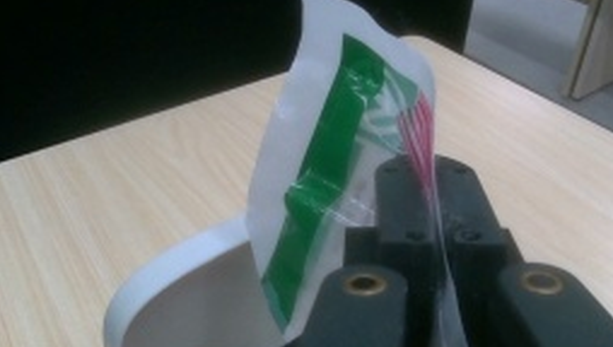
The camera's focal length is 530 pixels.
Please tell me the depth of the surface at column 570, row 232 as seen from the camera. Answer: roughly 38.8 centimetres
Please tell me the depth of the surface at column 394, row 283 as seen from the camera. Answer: roughly 7.2 centimetres
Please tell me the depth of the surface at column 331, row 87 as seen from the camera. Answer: roughly 12.4 centimetres
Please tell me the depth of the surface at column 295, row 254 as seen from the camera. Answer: roughly 12.9 centimetres
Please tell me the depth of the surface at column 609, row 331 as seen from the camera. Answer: roughly 5.8 centimetres
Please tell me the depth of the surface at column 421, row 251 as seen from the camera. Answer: roughly 8.0 centimetres
